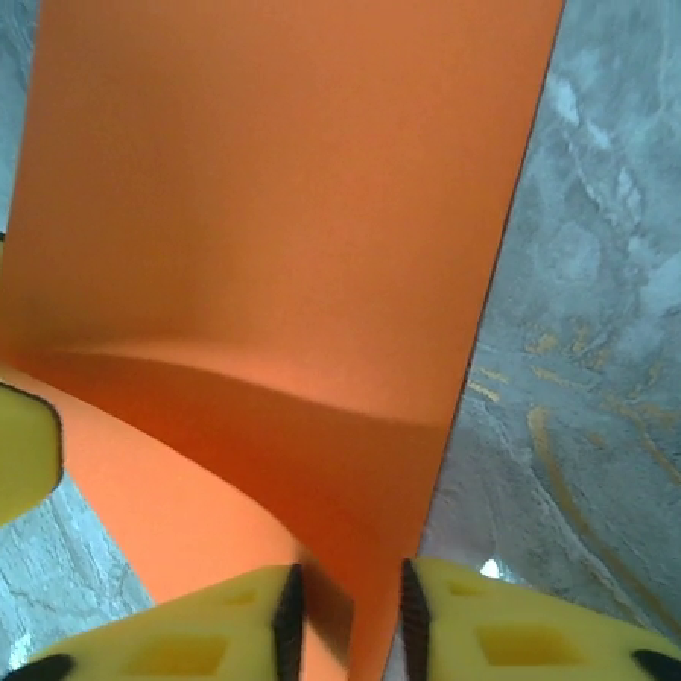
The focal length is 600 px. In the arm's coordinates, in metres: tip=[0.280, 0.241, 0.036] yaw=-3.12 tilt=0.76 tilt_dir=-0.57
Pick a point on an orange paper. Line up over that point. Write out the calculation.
Orange paper: at (263, 189)
Spot straight below the gripper: (426, 548)
Gap right in the image ≈ -0.032 m
Gap up in the image ≈ 0.070 m
Image right, in the arm's axes = (cos(yaw), sin(yaw)) = (cos(-3.12), sin(-3.12)) = (-1.000, -0.022)
Image up, in the arm's axes = (-sin(yaw), cos(yaw)) = (0.022, -1.000)
Move = gap right · image right + gap up · image up = -0.032 · (-1.000, -0.022) + 0.070 · (0.022, -1.000) = (0.034, -0.069) m
Goal = tip + move = (0.280, 0.241) + (0.034, -0.069) = (0.314, 0.172) m
Length of the move = √(0.034² + (-0.069)²) = 0.077 m
Already lined up (within 0.02 m)? 0.077 ≥ 0.02, so no
